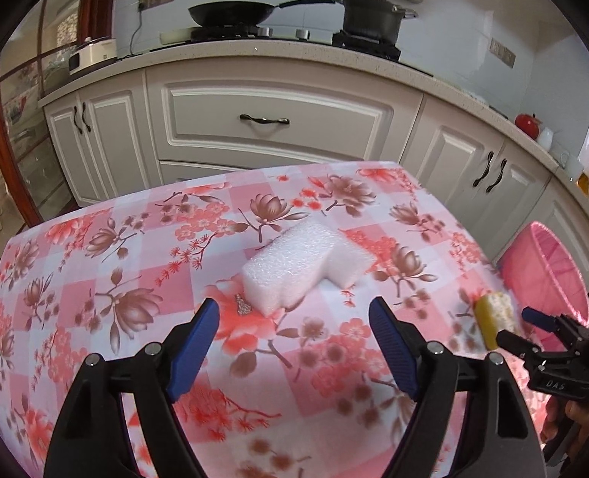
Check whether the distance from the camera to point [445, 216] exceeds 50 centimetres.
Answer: No.
